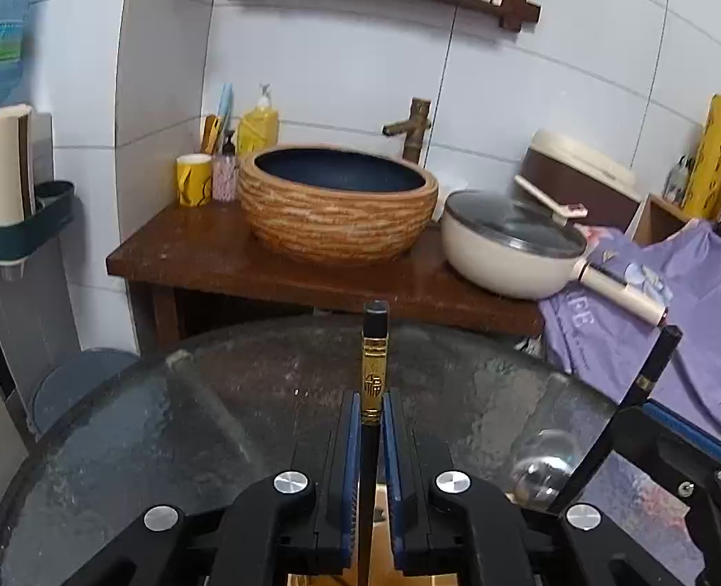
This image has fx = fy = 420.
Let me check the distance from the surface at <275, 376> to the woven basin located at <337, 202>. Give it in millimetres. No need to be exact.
288 mm
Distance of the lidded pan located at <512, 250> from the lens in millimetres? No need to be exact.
653 mm
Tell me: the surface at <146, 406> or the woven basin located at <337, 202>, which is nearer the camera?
the surface at <146, 406>
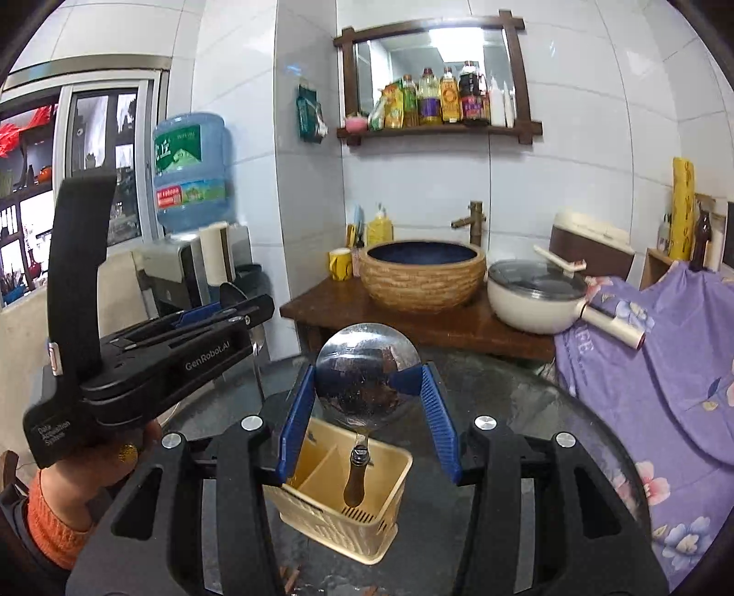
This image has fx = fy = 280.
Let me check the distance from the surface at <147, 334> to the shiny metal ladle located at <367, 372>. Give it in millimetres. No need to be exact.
143 mm
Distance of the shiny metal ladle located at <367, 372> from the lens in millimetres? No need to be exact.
112 mm
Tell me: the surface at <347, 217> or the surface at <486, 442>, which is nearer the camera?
the surface at <486, 442>
